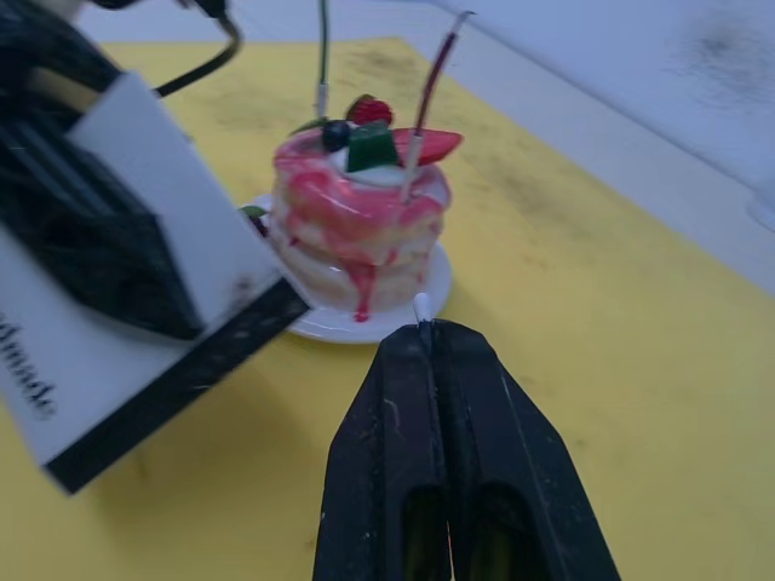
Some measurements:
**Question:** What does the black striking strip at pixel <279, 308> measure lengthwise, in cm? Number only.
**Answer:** 8.1

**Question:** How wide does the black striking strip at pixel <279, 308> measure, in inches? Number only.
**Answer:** 0.4

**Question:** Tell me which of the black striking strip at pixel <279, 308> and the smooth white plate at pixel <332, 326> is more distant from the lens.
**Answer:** smooth white plate

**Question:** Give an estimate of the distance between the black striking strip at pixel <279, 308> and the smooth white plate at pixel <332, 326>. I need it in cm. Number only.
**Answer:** 10.3

